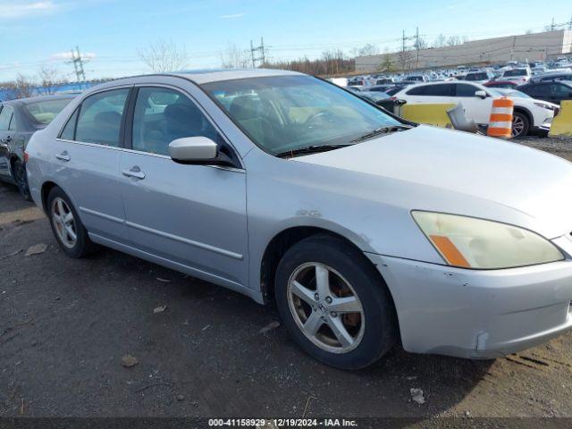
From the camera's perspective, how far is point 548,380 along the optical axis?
96.1 inches

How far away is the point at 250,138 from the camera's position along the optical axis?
2826 millimetres

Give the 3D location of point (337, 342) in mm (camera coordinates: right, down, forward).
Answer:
(292, 729, 2625)

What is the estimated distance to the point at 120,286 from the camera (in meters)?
3.96

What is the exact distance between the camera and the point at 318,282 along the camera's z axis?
2520 mm

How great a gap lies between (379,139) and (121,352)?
2.17m

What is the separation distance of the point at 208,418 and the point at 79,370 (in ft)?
3.28

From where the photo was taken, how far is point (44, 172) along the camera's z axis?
14.5 ft

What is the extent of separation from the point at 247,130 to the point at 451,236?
1.43 meters

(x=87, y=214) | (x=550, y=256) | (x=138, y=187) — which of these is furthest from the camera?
(x=87, y=214)

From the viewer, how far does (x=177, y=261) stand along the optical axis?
10.9 feet

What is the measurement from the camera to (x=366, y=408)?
2326 mm

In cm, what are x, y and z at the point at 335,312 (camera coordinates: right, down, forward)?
(27, 53, 251)

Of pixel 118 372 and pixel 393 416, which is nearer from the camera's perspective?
pixel 393 416

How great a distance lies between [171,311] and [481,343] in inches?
87.7

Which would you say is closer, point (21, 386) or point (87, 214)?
point (21, 386)

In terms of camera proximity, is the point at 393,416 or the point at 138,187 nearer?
the point at 393,416

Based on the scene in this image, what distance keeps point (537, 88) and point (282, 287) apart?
18142mm

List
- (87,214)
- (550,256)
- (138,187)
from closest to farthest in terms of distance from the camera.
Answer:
(550,256), (138,187), (87,214)

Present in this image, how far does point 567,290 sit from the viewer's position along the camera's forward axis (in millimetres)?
2059

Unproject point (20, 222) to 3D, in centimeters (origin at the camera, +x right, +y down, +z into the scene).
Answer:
(-360, 10, 625)

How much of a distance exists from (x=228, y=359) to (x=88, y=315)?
133 cm

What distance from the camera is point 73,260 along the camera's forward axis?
461cm
